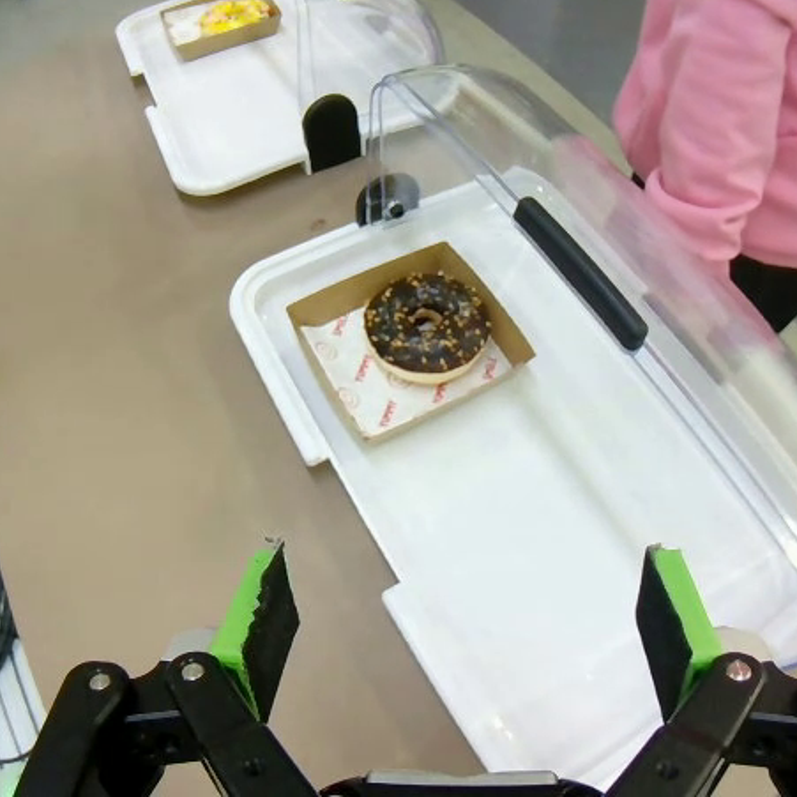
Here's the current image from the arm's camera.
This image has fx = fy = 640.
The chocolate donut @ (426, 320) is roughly 0.089 m across.
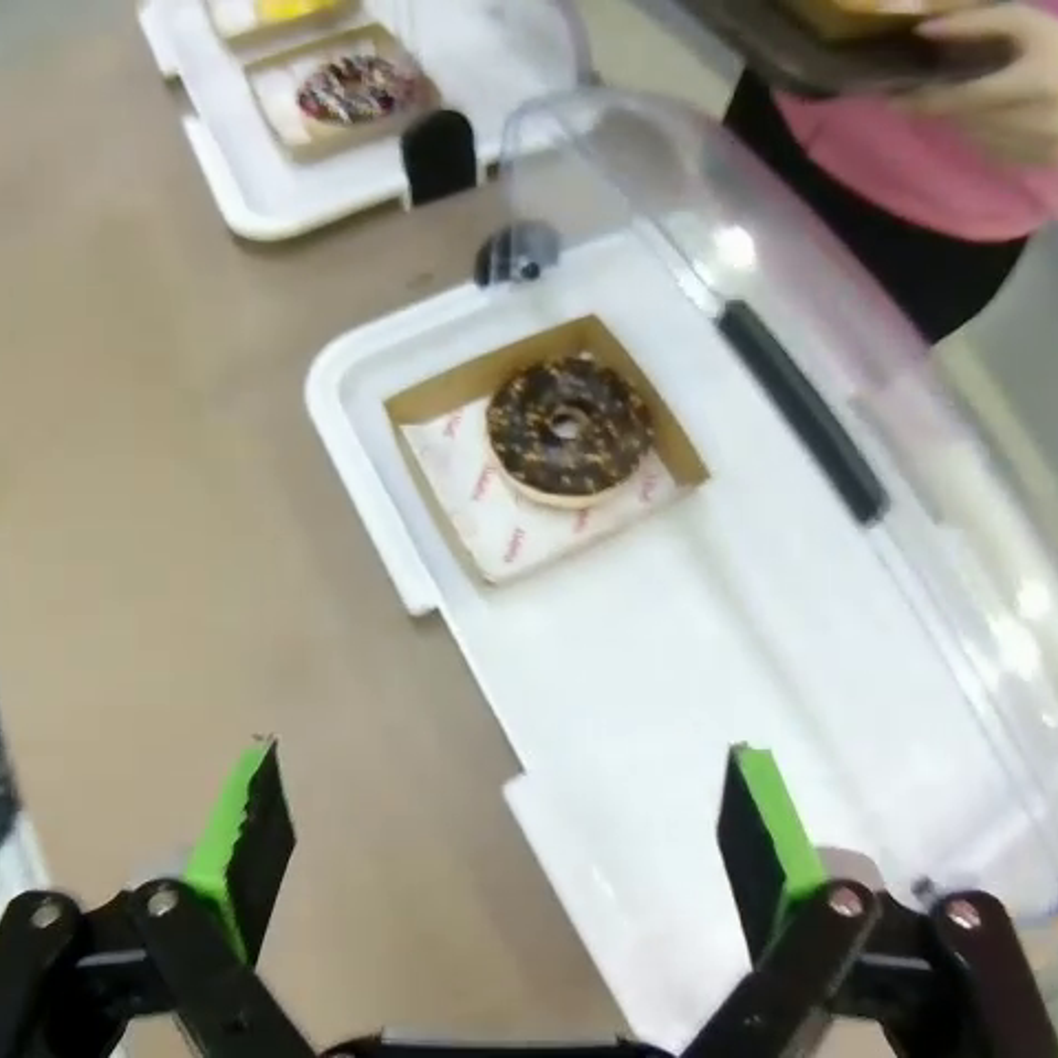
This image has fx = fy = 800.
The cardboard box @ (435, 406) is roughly 0.146 m across.
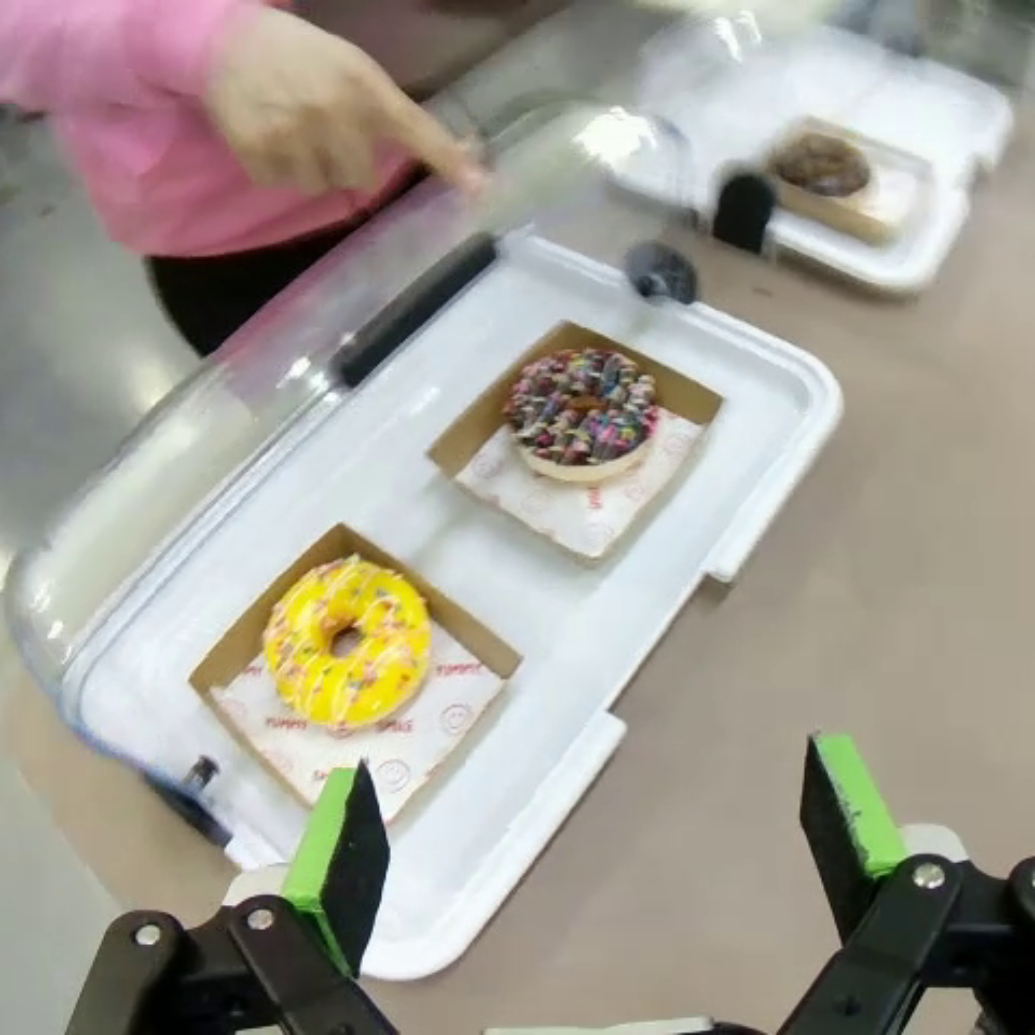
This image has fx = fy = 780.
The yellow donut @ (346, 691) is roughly 0.092 m across.
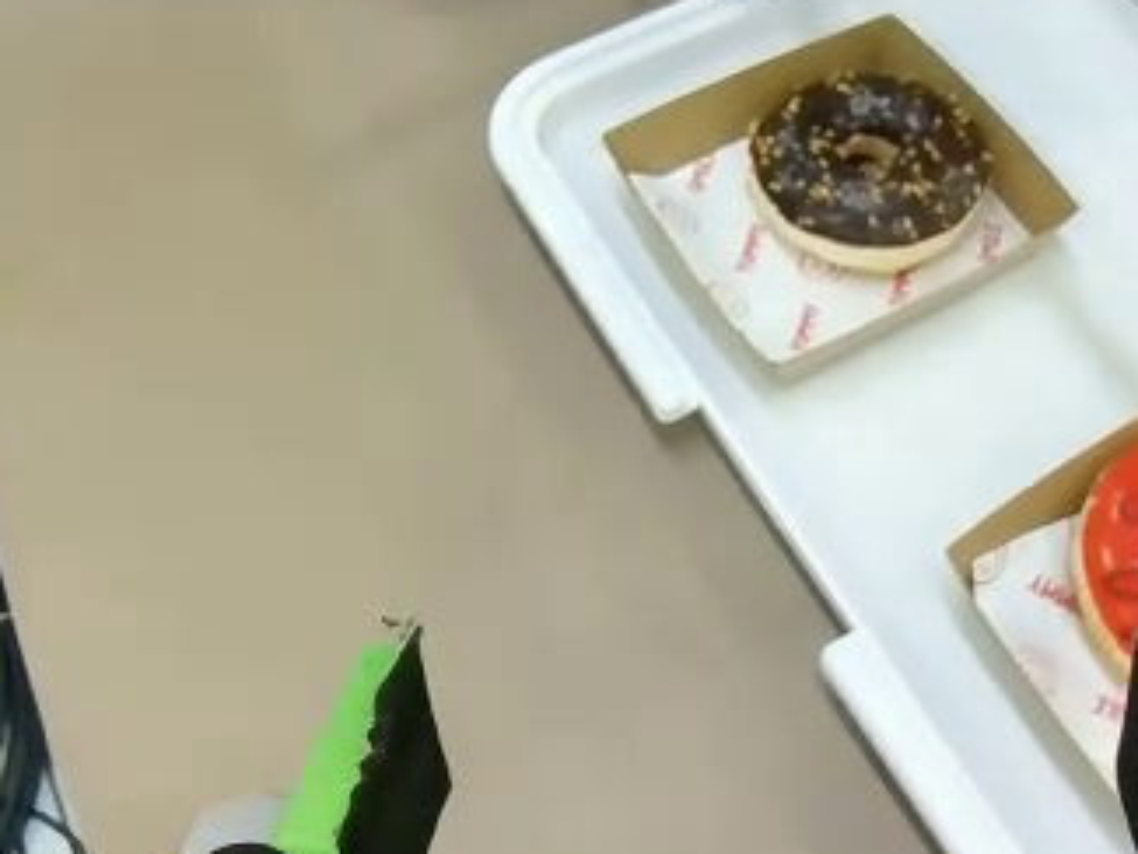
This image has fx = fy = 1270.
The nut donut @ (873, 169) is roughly 0.093 m across.
